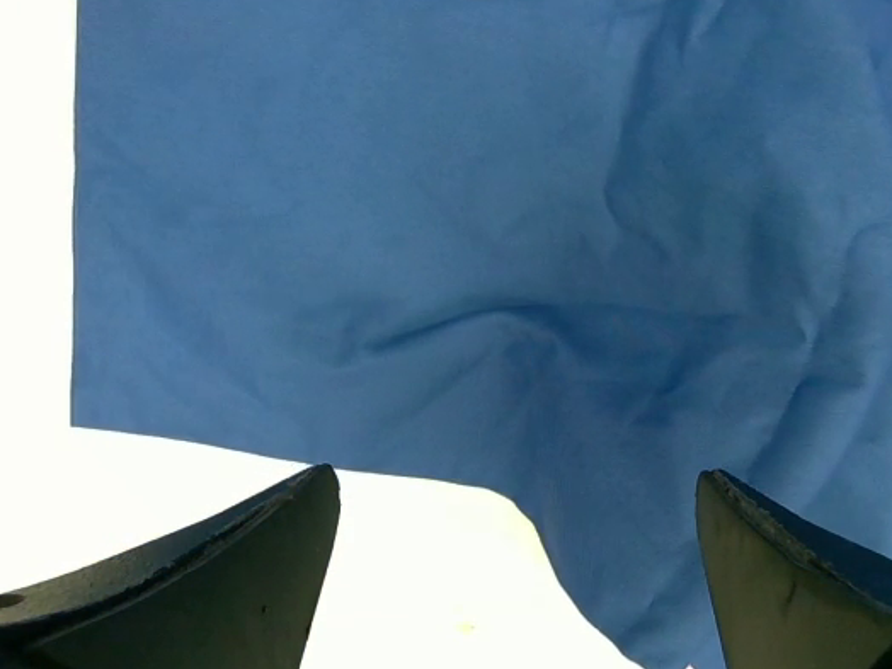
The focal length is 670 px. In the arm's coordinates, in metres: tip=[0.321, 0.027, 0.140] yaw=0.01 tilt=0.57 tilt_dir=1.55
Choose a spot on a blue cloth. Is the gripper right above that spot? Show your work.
Blue cloth: pixel (569, 251)
Where the gripper would land: (527, 354)
Gap right in the picture ≈ 0.016 m
Gap up in the picture ≈ 0.039 m
Picture right, in the arm's axes = (cos(yaw), sin(yaw)) = (cos(0.01), sin(0.01)) = (1.000, 0.010)
Picture up, in the arm's axes = (-sin(yaw), cos(yaw)) = (-0.010, 1.000)
Move = gap right × picture right + gap up × picture up = 0.016 × (1.000, 0.010) + 0.039 × (-0.010, 1.000) = (0.016, 0.039) m
Target = tip + move = (0.321, 0.027) + (0.016, 0.039) = (0.337, 0.066) m
Distance to move = √(0.016² + 0.039²) = 0.042 m
Lined up (within 0.02 m)? 0.042 ≥ 0.02, so no
